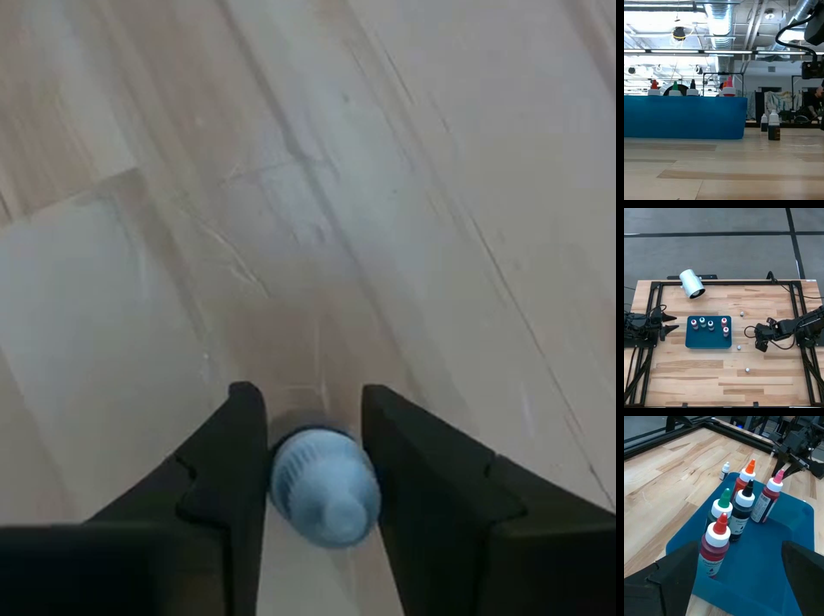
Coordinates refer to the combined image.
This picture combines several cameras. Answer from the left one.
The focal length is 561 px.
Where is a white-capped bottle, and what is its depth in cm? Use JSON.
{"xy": [323, 487], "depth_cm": 7.9}
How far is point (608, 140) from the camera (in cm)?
13.7
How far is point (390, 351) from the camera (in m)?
0.128
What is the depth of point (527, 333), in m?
0.132
